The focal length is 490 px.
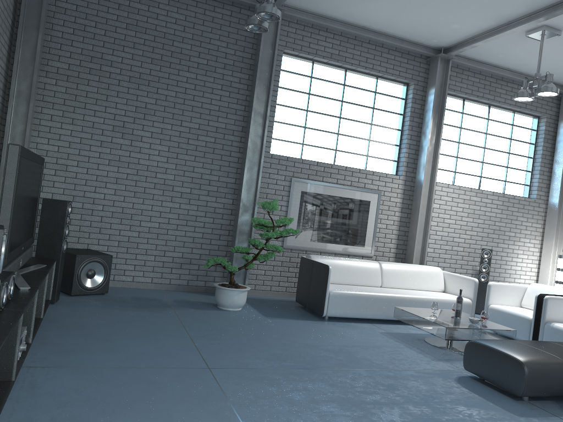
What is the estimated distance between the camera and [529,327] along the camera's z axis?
5.64 metres

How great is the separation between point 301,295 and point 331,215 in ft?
4.72

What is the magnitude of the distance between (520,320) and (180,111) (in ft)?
16.2

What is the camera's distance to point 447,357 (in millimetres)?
4767

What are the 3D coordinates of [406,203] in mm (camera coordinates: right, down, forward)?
(1965, -125, 7661)

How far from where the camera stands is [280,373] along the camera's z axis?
3678mm

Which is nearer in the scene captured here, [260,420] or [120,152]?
[260,420]

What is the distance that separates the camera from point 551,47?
6.88 meters

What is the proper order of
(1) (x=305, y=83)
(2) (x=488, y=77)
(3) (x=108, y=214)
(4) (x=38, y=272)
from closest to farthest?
(4) (x=38, y=272), (3) (x=108, y=214), (1) (x=305, y=83), (2) (x=488, y=77)

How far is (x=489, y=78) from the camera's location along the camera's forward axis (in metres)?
8.13

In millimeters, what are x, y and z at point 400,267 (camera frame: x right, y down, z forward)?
(1659, 793, 6795)

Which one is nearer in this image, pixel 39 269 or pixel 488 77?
pixel 39 269

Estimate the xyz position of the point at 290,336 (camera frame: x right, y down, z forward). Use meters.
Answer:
(0.09, 1.24, 4.82)

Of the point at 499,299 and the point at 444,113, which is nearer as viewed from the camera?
the point at 499,299

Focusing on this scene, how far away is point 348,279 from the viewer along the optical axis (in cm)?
643

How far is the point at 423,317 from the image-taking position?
16.8ft

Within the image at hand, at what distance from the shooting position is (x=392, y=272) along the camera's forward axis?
6.71m

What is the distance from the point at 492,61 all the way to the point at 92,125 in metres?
6.06

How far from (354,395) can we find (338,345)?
128 cm

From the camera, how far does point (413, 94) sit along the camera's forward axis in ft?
25.0

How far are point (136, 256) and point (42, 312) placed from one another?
234 centimetres

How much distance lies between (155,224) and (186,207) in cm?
45

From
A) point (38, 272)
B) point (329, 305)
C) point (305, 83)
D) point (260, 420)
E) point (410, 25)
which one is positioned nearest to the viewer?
point (260, 420)
